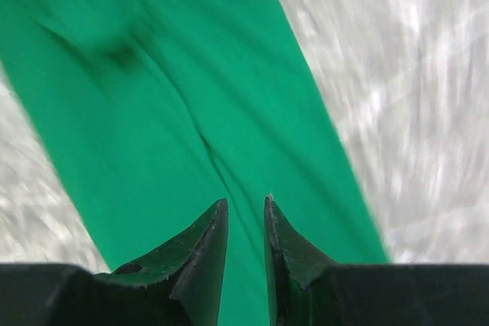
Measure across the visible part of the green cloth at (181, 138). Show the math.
Physical size ≈ 20.3 cm
Opposite edges: (72, 199), (308, 69)
Size in pixels = √((308 - 72)² + (199 - 69)²) = 269 px
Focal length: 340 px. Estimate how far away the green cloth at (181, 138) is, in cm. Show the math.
Distance from the camera = focal length · physical size / size in pixels = 340 · 20.3 / 269 = 25.7 cm
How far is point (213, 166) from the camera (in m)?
0.26
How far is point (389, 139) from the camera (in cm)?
29.3
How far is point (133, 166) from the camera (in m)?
0.25
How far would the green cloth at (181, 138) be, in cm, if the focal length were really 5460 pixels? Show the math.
Distance from the camera = focal length · physical size / size in pixels = 5460 · 20.3 / 269 = 412.0 cm
